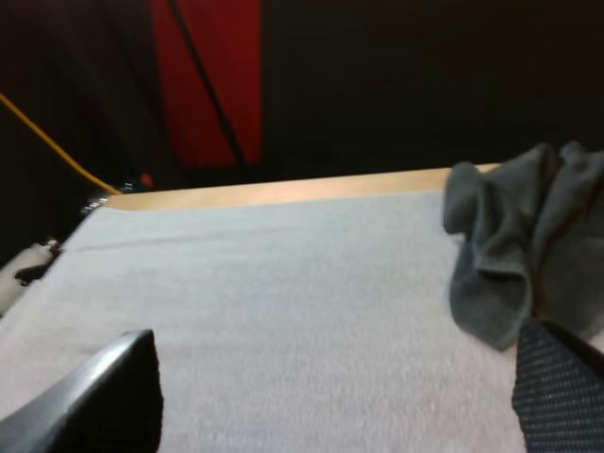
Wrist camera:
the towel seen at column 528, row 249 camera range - 61.8 cm
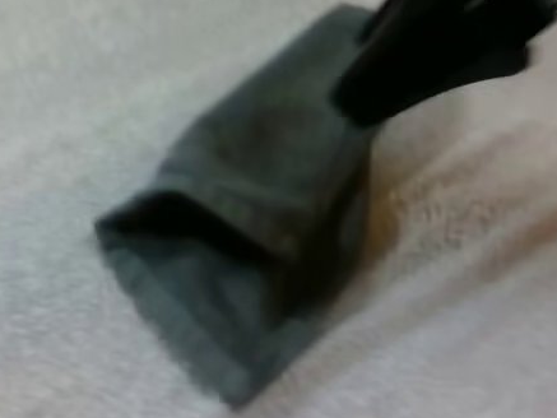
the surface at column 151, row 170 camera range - 49.6 cm
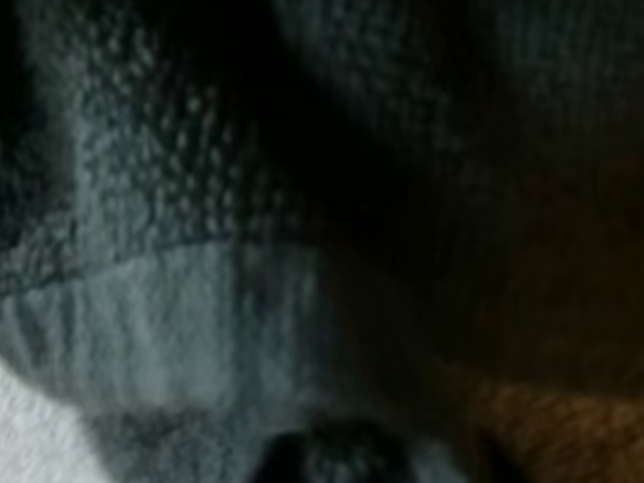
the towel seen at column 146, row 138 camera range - 12.5 cm
